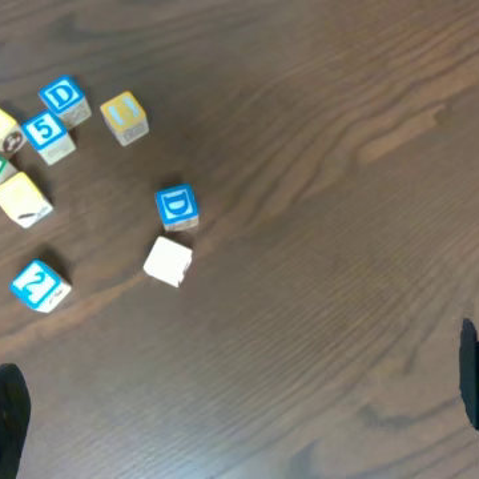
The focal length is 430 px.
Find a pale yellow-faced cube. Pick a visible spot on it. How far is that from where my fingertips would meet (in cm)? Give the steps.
Where the fingertips would meet: at (234, 396), depth: about 9.5 cm
Pale yellow-faced cube: at (125, 117), depth: about 39.0 cm
Ahead = object depth - fingertip depth = 39.0 - 9.5 = 29.5 cm
Right of the fingertips: about -9.9 cm
Down from the fingertips: about -14.3 cm
Total distance = sqrt(ahead^2 + right^2 + down^2) = sqrt(29.5^2 + (-9.9)^2 + (-14.3)^2) = 34.2 cm
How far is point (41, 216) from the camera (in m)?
0.391
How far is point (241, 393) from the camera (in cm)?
36.4
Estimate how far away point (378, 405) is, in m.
0.368
